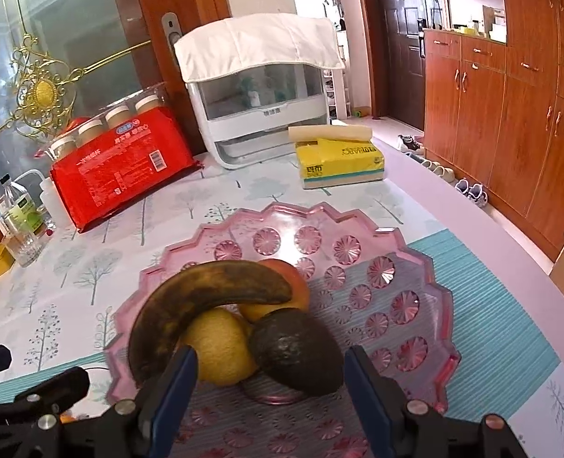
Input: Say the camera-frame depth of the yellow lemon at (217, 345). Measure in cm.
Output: 18.2 centimetres.
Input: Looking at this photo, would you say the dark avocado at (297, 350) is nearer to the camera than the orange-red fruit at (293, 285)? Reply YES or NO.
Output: YES.
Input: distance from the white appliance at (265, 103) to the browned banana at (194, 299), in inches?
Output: 17.0 inches.
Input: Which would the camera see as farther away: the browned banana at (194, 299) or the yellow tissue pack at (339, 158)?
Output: The yellow tissue pack.
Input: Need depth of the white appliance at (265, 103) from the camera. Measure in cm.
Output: 50.3 centimetres.
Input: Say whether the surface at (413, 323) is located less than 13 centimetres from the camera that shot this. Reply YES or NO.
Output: NO.
